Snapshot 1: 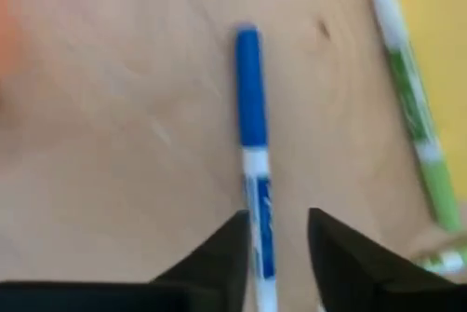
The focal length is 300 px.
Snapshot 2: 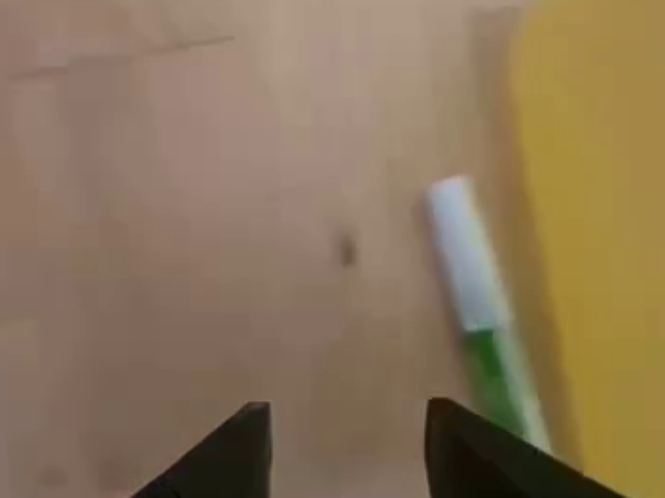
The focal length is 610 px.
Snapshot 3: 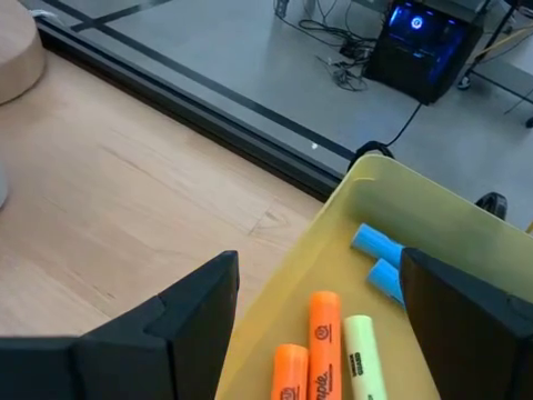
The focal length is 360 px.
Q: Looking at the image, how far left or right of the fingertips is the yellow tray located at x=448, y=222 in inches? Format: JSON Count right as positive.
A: {"right_in": 4.0}
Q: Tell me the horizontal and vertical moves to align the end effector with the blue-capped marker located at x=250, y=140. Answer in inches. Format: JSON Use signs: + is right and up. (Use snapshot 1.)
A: {"right_in": -0.4, "up_in": 0.9}
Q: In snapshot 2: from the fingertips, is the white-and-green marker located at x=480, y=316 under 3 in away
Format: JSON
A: {"value": true}
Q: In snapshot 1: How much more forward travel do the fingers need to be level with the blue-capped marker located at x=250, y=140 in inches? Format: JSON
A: {"value_in": 1.2}
